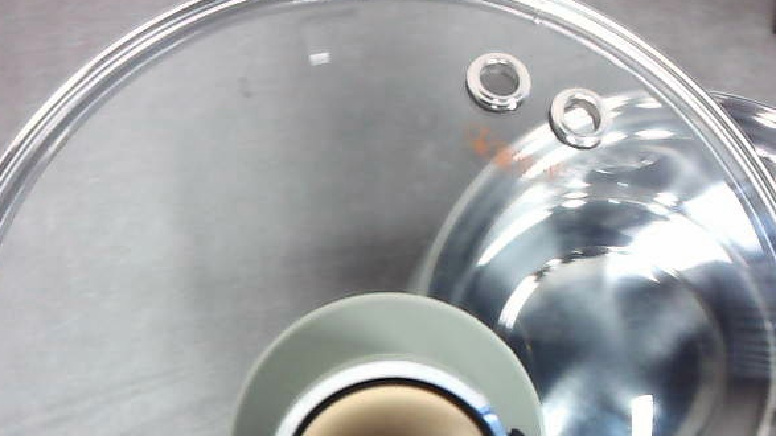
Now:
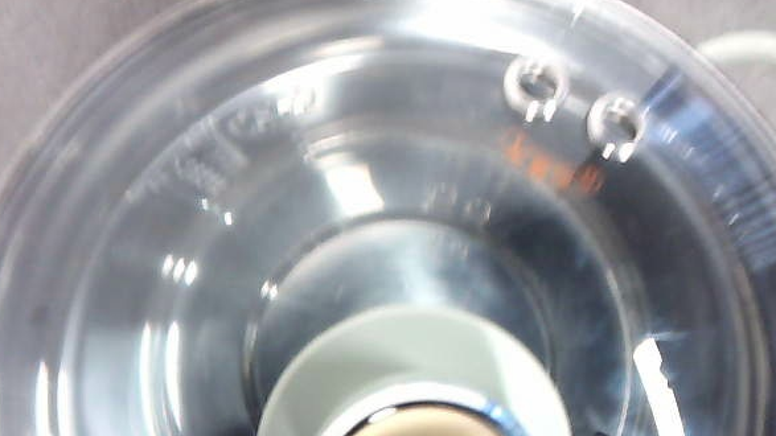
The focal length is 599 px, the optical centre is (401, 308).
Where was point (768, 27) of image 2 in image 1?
out of view
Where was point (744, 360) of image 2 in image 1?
out of view
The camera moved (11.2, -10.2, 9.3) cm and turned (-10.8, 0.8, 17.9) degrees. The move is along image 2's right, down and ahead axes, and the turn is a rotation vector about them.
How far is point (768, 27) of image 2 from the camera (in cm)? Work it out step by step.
In image 1: out of view, so can't triangulate
Depth by eye ≈ 29.8 cm
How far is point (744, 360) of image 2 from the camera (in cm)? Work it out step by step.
In image 1: out of view, so can't triangulate
Depth by eye ≈ 18.3 cm
